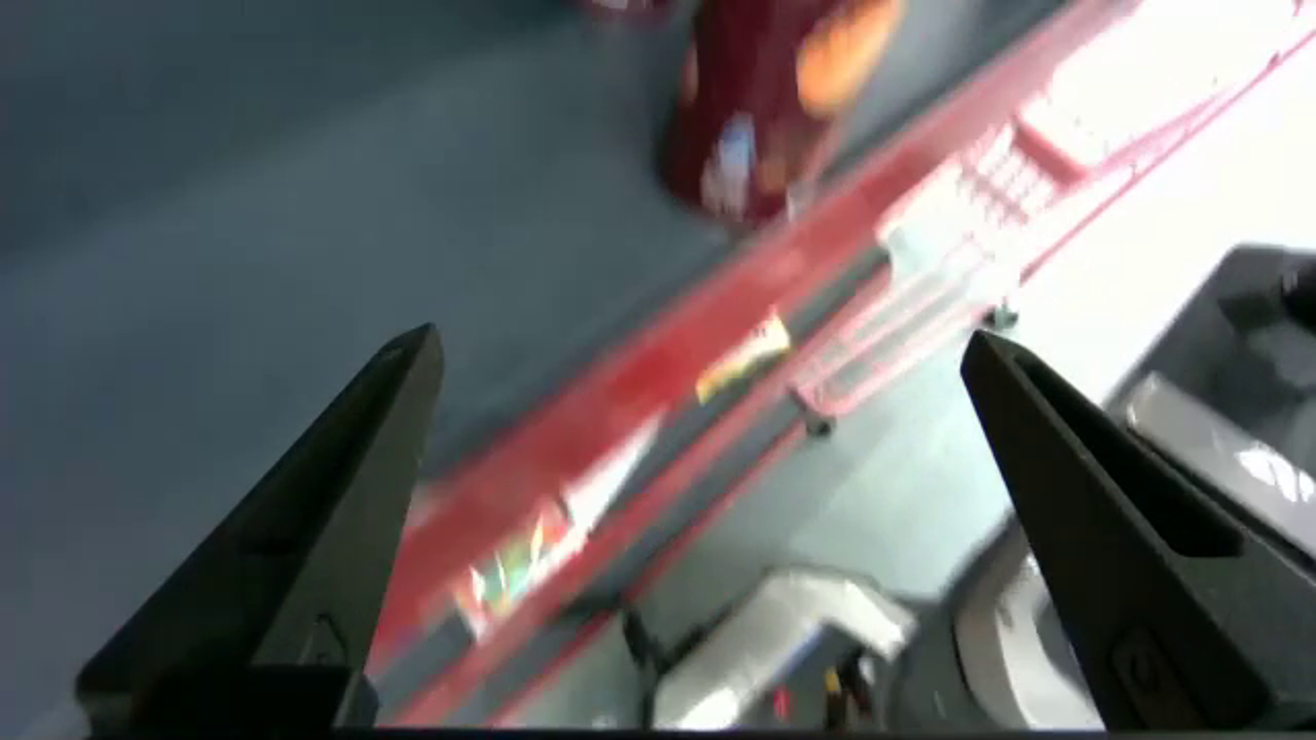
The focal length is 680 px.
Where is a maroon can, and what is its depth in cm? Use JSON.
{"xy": [784, 58], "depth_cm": 20.1}
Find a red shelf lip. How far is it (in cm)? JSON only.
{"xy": [638, 381], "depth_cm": 24.5}
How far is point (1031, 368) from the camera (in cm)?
11.5
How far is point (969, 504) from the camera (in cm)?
132.1
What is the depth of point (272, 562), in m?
0.076
